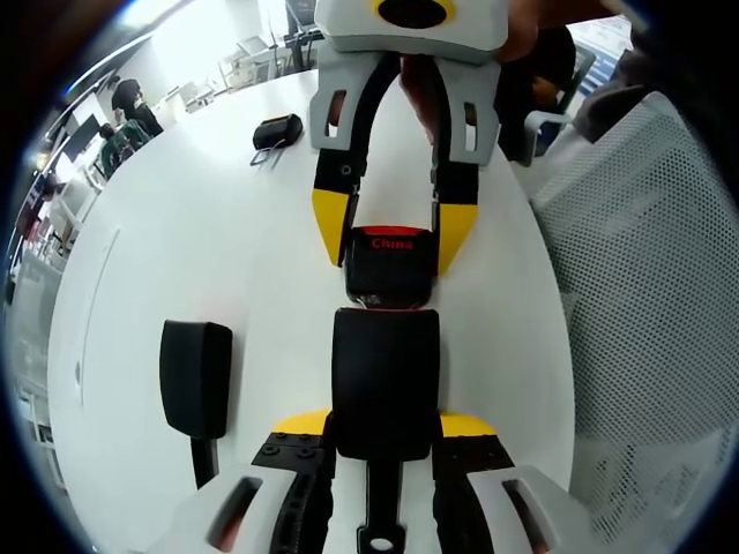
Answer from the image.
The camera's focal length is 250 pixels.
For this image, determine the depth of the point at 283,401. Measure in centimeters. 12.6 centimeters.
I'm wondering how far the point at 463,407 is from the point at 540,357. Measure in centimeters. 6.1 centimeters.
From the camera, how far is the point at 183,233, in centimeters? 18.2 centimeters.
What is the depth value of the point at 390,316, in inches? 4.3 inches.
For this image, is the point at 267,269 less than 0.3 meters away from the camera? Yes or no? Yes.
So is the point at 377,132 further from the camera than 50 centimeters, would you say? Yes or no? No.
